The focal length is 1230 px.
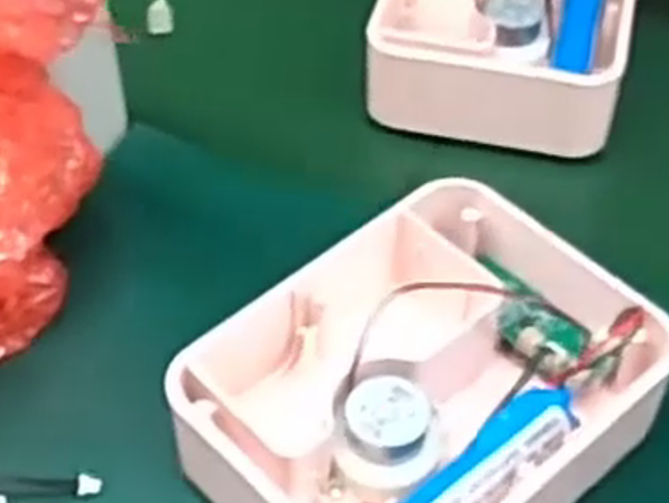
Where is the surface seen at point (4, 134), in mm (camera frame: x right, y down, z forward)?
(-106, -38, 394)

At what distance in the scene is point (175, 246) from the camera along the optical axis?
438 mm

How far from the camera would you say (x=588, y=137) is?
48.5cm

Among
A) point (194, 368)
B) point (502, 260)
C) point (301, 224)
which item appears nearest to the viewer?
point (194, 368)

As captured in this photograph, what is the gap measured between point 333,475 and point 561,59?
216 mm

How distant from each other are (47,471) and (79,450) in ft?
0.039

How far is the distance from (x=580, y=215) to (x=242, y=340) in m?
0.179

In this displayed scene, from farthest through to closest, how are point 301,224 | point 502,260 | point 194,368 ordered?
point 301,224
point 502,260
point 194,368

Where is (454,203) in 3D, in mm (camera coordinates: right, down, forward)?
(39, -16, 402)

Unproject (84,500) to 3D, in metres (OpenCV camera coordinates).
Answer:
(-0.076, 0.075, 0.372)

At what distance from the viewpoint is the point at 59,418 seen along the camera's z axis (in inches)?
15.47

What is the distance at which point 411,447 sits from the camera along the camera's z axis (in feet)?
1.135

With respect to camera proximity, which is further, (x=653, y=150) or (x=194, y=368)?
(x=653, y=150)

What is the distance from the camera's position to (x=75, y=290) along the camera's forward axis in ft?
1.390

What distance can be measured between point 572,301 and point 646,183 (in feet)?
0.328

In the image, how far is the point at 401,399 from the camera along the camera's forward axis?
34.8cm

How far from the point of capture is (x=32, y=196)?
0.389 metres

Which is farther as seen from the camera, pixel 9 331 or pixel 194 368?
pixel 9 331

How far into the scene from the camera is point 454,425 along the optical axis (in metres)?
0.370

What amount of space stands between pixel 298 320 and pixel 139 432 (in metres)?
0.062

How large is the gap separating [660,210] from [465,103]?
8.6 cm

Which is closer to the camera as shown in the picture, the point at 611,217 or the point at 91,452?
the point at 91,452

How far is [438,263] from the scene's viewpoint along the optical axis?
0.394m
